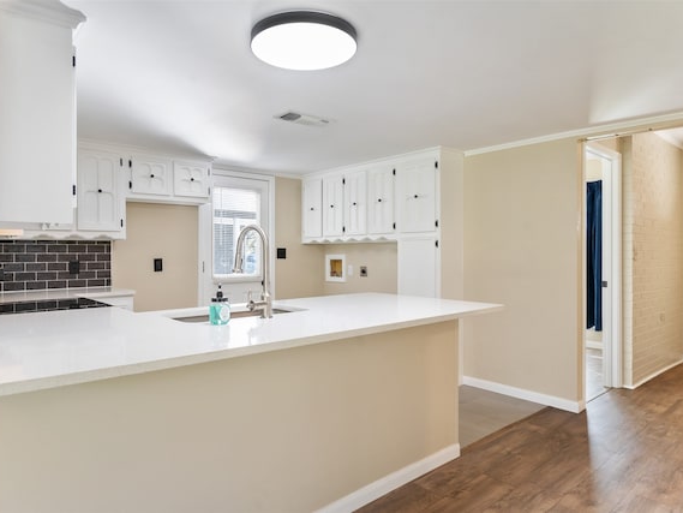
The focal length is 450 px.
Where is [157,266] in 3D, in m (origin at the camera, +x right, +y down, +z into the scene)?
(-1.80, 0.09, 4.36)

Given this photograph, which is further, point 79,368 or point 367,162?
point 367,162

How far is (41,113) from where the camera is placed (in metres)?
1.70

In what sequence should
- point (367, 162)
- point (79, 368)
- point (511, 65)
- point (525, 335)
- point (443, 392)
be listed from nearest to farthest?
point (79, 368) → point (511, 65) → point (443, 392) → point (525, 335) → point (367, 162)

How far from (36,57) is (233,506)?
192cm

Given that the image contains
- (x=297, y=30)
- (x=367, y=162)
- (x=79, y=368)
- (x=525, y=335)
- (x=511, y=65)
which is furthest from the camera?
(x=367, y=162)

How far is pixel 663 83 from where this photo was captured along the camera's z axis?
99.5 inches

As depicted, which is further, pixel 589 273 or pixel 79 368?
pixel 589 273

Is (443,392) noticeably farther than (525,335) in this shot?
No

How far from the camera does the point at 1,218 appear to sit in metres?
1.61

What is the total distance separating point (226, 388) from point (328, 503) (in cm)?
83

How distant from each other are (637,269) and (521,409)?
1813 mm

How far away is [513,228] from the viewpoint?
393 cm

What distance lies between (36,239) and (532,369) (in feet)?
14.1

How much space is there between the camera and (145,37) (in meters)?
1.93

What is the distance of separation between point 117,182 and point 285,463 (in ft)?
9.76

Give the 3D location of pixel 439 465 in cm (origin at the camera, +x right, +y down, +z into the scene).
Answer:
(57, 122, 265)

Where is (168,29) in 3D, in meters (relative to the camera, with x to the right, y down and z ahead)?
(-0.72, -0.95, 1.86)

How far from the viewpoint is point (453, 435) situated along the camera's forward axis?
9.09ft

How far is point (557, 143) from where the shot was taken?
11.9 feet

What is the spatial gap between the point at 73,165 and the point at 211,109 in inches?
50.5

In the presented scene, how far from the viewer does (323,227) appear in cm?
518

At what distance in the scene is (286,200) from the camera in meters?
5.41
